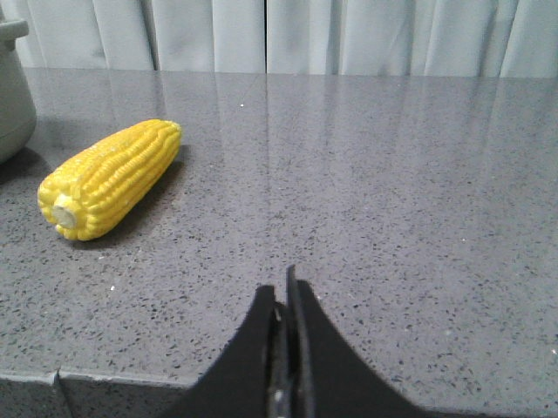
<question>Is the corn at <85, 196> to the gripper's left or to its right?</question>
<answer>left</answer>
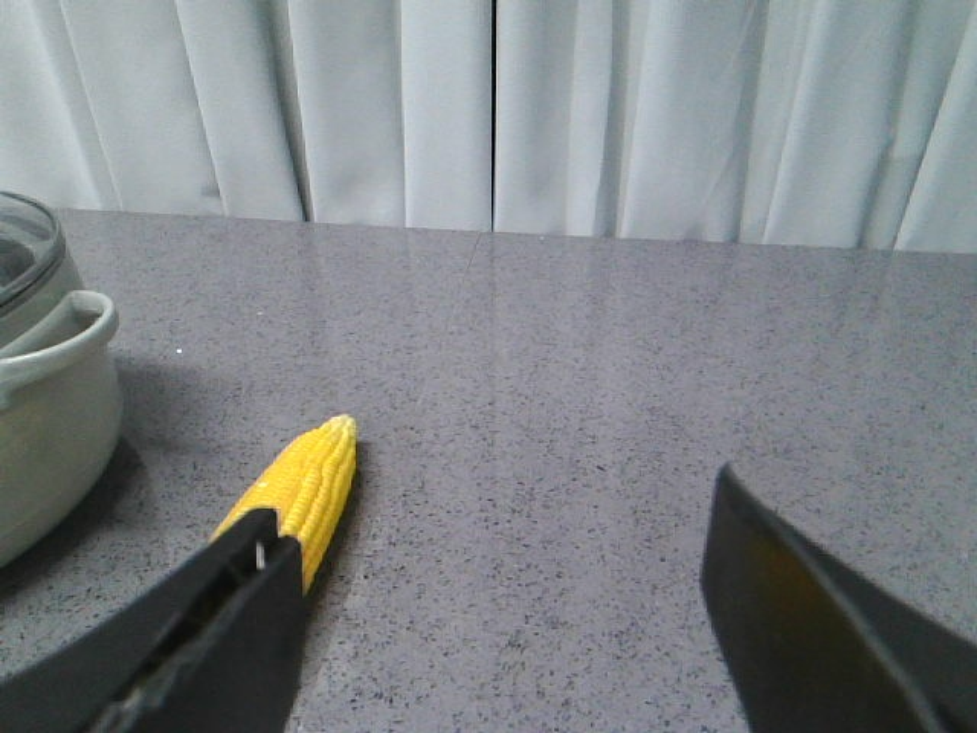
<question>Is the pot at <58, 385> to the gripper's left or to its right?</question>
<answer>left</answer>
